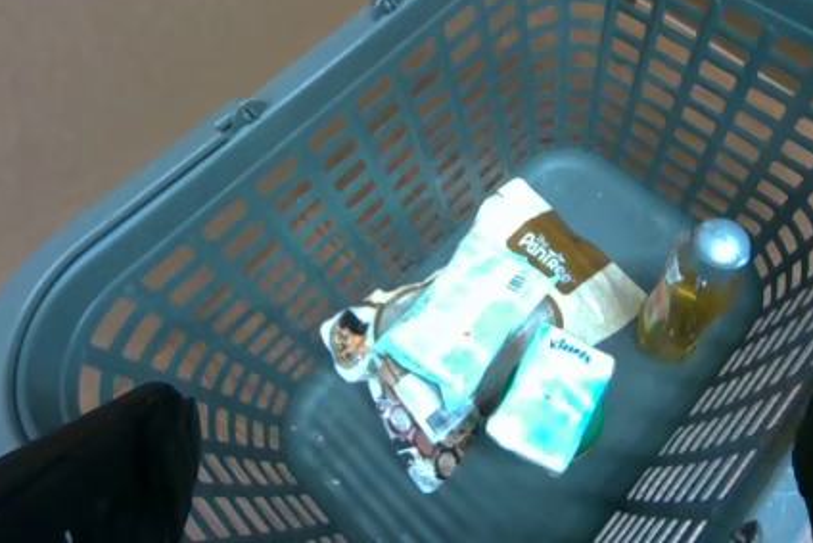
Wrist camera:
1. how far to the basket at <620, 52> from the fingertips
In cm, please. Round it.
40
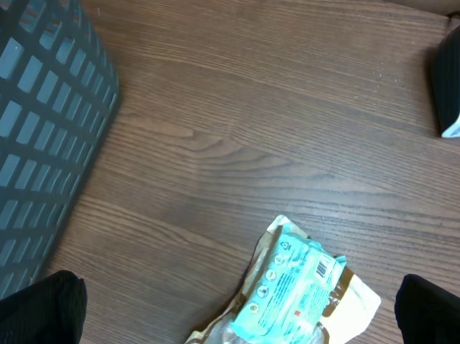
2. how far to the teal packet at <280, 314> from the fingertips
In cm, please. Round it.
26
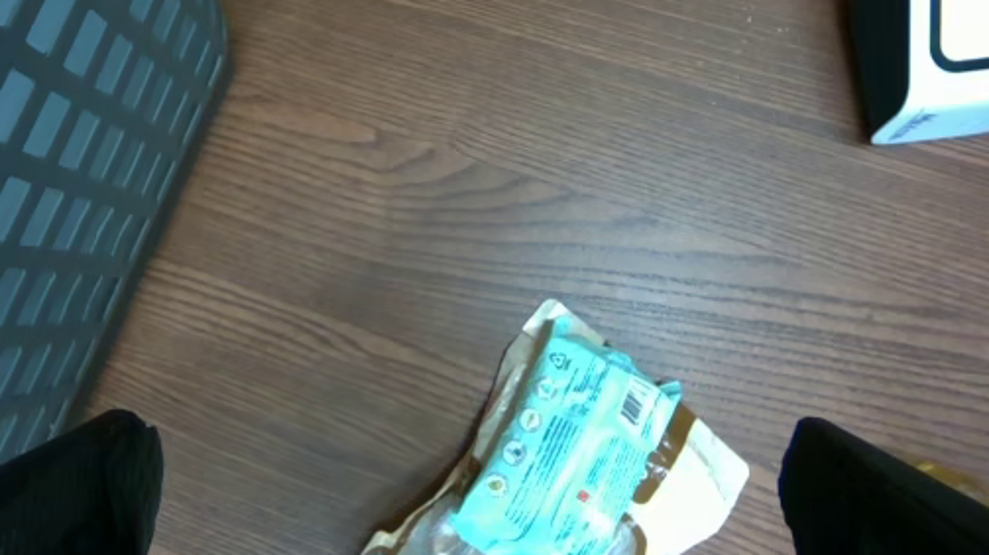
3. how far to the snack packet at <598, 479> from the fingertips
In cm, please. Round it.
27
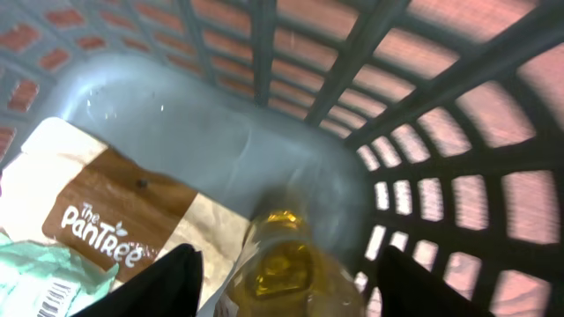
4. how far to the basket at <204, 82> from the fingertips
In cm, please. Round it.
14
